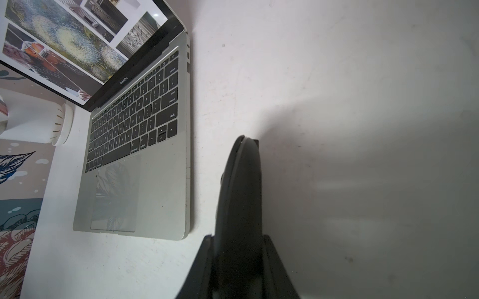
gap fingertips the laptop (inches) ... 11.9
